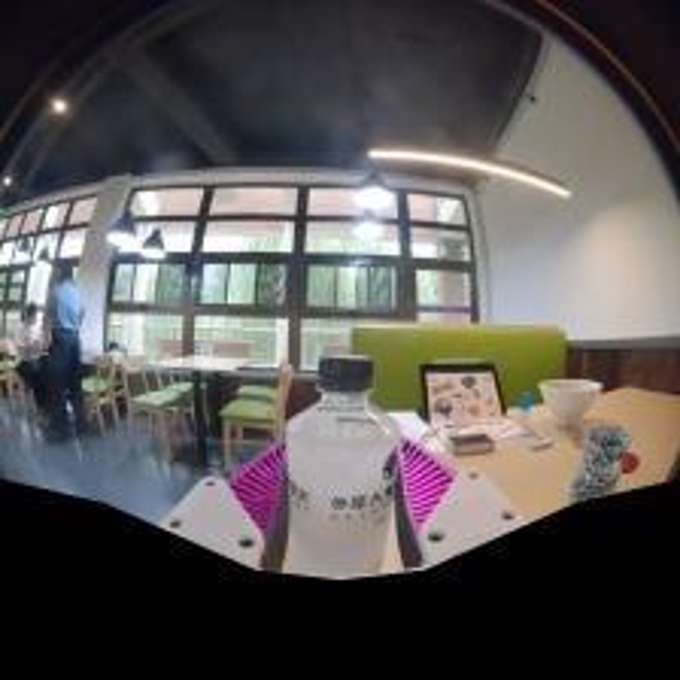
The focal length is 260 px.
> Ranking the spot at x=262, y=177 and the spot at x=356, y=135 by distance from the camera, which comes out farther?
the spot at x=262, y=177
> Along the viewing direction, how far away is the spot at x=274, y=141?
2.51 m
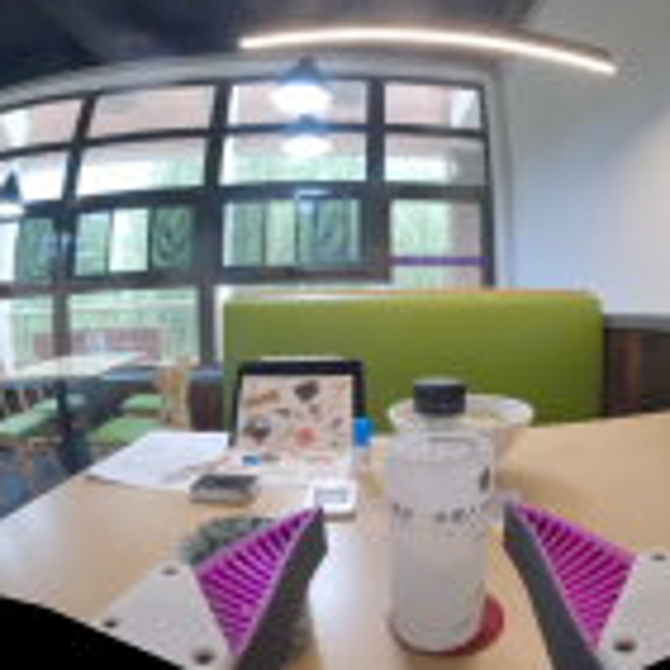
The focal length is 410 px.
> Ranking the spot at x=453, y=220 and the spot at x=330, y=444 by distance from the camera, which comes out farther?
the spot at x=453, y=220
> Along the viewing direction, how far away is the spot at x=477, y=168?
3.41 m
